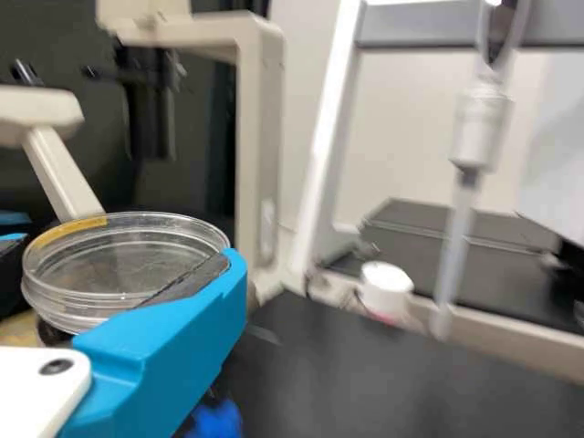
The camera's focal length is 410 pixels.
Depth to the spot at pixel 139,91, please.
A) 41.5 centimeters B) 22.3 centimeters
A
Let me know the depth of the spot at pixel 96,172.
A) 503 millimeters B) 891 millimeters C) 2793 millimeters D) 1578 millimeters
B
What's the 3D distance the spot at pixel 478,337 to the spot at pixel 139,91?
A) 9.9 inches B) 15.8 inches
B
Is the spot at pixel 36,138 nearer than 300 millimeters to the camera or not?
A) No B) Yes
A
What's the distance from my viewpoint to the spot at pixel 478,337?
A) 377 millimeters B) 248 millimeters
A
